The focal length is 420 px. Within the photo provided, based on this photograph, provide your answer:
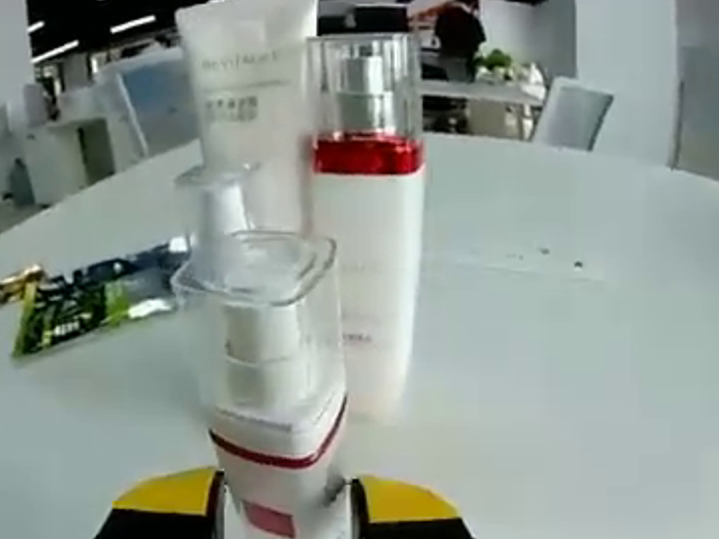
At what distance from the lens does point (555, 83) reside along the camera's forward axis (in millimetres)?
1211

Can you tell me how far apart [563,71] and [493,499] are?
281.0 cm

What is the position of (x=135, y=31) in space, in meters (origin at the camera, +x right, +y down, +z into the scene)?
(-2.713, -3.131, 4.237)

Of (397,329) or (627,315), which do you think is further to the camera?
(627,315)

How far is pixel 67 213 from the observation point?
1.623 feet

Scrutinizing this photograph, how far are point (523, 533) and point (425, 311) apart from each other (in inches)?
6.42

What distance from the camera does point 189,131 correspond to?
41.02 inches

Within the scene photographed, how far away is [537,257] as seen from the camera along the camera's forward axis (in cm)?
35.0

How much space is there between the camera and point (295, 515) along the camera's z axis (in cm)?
9.9

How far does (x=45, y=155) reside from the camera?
271.9 cm

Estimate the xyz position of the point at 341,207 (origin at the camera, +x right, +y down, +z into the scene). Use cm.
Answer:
(-0.6, -2.1, 14.5)

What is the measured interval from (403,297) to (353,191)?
4.6 cm

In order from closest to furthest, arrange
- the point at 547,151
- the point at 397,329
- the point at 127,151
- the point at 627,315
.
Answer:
the point at 397,329, the point at 627,315, the point at 547,151, the point at 127,151

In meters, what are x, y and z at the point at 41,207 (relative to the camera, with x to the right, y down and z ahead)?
(-2.676, -0.567, 2.836)

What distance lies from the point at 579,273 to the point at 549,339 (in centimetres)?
11.0

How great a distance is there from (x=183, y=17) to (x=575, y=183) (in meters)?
0.585

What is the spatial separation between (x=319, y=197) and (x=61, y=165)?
365.4 centimetres

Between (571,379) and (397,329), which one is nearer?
(397,329)

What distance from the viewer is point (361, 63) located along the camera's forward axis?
134mm

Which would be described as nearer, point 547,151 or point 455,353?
point 455,353

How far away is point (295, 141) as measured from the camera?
15.1 centimetres

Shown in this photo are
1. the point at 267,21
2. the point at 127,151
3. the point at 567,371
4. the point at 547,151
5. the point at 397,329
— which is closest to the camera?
the point at 267,21

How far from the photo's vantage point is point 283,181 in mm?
152
